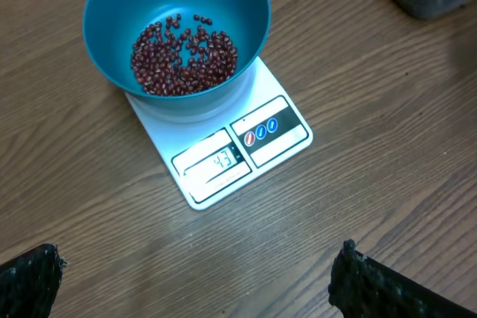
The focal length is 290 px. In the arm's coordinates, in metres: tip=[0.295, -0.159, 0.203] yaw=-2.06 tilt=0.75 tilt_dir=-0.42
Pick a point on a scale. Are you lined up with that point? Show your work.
Scale: at (222, 144)
Spot straight below the gripper: (210, 251)
Gap right in the image ≈ 0.012 m
Gap up in the image ≈ 0.109 m
Image right, in the arm's axes = (cos(yaw), sin(yaw)) = (cos(-2.06), sin(-2.06)) = (-0.470, -0.883)
Image up, in the arm's axes = (-sin(yaw), cos(yaw)) = (0.883, -0.470)
Move = gap right × image right + gap up × image up = 0.012 × (-0.470, -0.883) + 0.109 × (0.883, -0.470) = (0.091, -0.062) m
Target = tip + move = (0.295, -0.159) + (0.091, -0.062) = (0.386, -0.221) m
Length of the move = √(0.091² + (-0.062)²) = 0.110 m
Lined up (within 0.02 m)? 0.110 ≥ 0.02, so no
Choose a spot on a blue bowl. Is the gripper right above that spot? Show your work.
Blue bowl: at (117, 18)
Spot straight below the gripper: (210, 251)
Gap right in the image ≈ -0.094 m
Gap up in the image ≈ 0.226 m
Image right, in the arm's axes = (cos(yaw), sin(yaw)) = (cos(-2.06), sin(-2.06)) = (-0.470, -0.883)
Image up, in the arm's axes = (-sin(yaw), cos(yaw)) = (0.883, -0.470)
Move = gap right × image right + gap up × image up = -0.094 × (-0.470, -0.883) + 0.226 × (0.883, -0.470) = (0.244, -0.023) m
Target = tip + move = (0.295, -0.159) + (0.244, -0.023) = (0.539, -0.182) m
Length of the move = √(0.244² + (-0.023)²) = 0.245 m
Lined up (within 0.02 m)? 0.245 ≥ 0.02, so no
